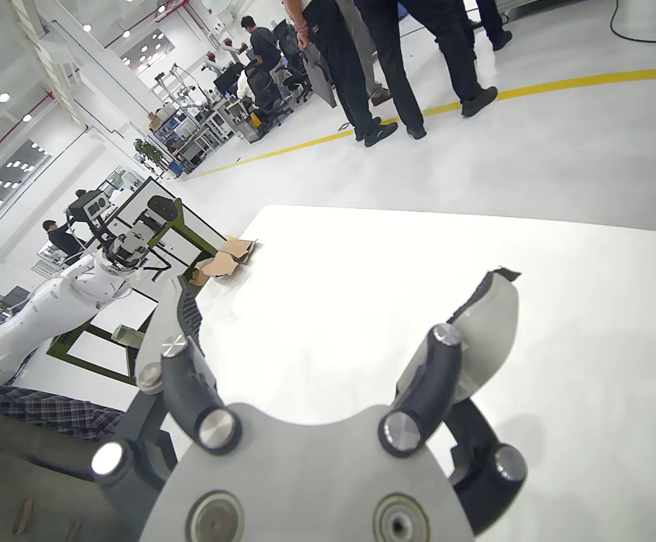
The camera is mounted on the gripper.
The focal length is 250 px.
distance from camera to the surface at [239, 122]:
362 cm
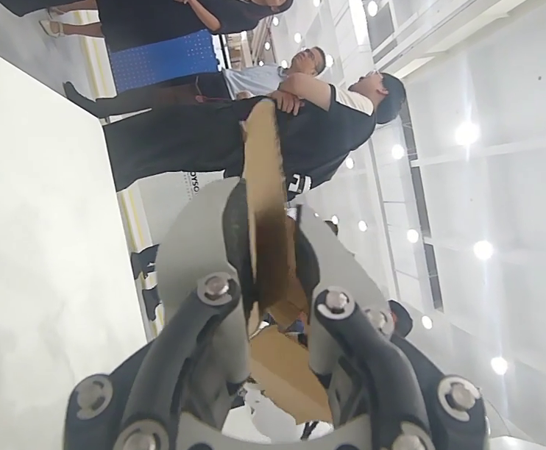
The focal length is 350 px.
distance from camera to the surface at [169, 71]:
316 cm
